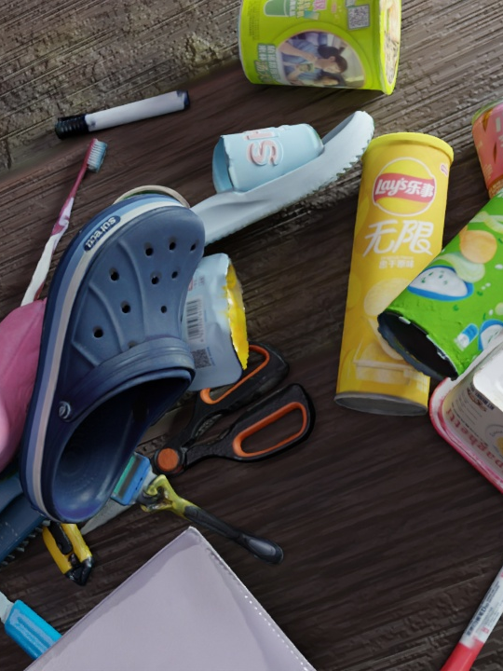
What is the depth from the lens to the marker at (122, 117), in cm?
80.1
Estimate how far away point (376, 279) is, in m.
0.634
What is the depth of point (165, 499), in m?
0.666
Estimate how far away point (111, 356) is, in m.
0.564
